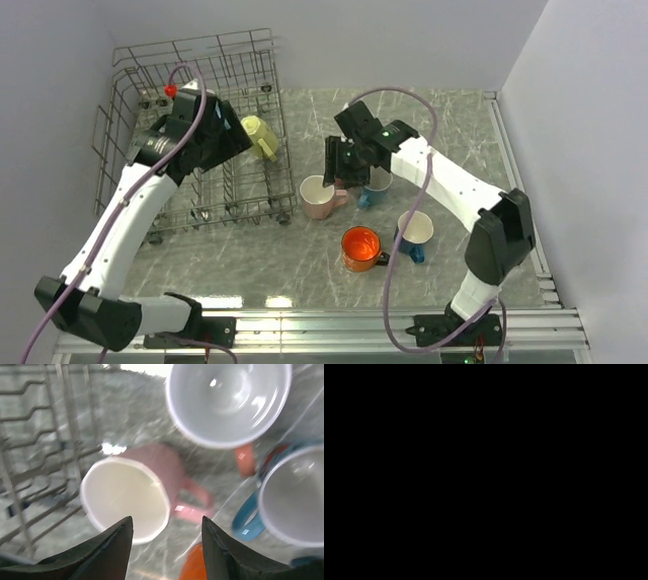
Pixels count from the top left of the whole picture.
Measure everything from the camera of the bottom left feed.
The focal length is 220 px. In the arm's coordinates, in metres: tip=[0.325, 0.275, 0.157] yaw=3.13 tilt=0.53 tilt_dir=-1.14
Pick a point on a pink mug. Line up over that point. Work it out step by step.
Pink mug: at (128, 499)
Going straight down, the gripper lands at: (198, 467)
Gap right in the picture ≈ -0.058 m
Gap up in the picture ≈ -0.014 m
Picture right, in the arm's axes = (cos(yaw), sin(yaw)) = (cos(3.13), sin(3.13)) = (-1.000, 0.012)
Picture up, in the arm's axes = (-sin(yaw), cos(yaw)) = (-0.012, -1.000)
Move = gap right × picture right + gap up × picture up = -0.058 × (-1.000, 0.012) + (-0.014) × (-0.012, -1.000) = (0.058, 0.013) m
New position = tip + move = (0.325, 0.275) + (0.058, 0.013) = (0.383, 0.288) m
Distance to move = √(0.058² + 0.013²) = 0.059 m
Already lined up (within 0.02 m)? 0.059 ≥ 0.02, so no
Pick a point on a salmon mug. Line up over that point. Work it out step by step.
Salmon mug: at (227, 400)
Going straight down, the gripper lands at: (198, 467)
Gap right in the picture ≈ 0.030 m
Gap up in the picture ≈ 0.079 m
Picture right, in the arm's axes = (cos(yaw), sin(yaw)) = (cos(3.13), sin(3.13)) = (-1.000, 0.012)
Picture up, in the arm's axes = (-sin(yaw), cos(yaw)) = (-0.012, -1.000)
Move = gap right × picture right + gap up × picture up = 0.030 × (-1.000, 0.012) + 0.079 × (-0.012, -1.000) = (-0.031, -0.079) m
New position = tip + move = (0.325, 0.275) + (-0.031, -0.079) = (0.294, 0.196) m
Distance to move = √((-0.031)² + (-0.079)²) = 0.085 m
Already lined up (within 0.02 m)? 0.085 ≥ 0.02, so no
